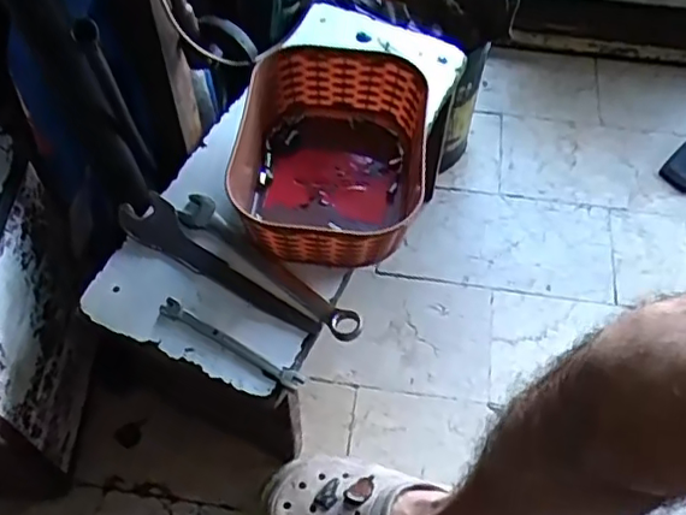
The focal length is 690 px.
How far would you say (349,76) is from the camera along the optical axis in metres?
0.668

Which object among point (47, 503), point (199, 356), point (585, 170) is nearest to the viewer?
point (199, 356)

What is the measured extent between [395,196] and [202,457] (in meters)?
0.350

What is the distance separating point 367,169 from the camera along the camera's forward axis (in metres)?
0.660

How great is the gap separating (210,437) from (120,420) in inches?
3.96

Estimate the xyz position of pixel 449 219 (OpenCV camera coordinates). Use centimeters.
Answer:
(14.1, -5.0, 92.2)

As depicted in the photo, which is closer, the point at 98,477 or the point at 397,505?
the point at 397,505

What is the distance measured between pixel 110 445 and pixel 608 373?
0.595 metres

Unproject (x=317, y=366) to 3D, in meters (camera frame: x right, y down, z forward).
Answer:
(-0.030, 0.128, 0.816)

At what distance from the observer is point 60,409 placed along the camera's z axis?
2.258ft

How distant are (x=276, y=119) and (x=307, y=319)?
0.210 metres

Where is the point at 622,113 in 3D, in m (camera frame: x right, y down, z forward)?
(0.405, -0.208, 1.005)

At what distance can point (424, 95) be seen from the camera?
638 millimetres

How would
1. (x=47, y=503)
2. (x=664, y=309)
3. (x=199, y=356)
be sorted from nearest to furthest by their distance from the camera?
(x=664, y=309) → (x=199, y=356) → (x=47, y=503)

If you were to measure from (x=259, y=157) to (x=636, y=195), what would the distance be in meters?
0.577

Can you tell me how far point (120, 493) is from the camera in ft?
2.383

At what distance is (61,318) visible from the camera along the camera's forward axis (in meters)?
0.689

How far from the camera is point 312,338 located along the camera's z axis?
1.867ft

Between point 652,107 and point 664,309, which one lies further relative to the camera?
point 652,107

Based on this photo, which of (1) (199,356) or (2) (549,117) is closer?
(1) (199,356)

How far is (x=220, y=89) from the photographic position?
39.62 inches

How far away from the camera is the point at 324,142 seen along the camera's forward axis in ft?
2.240

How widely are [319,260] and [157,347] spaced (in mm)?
152
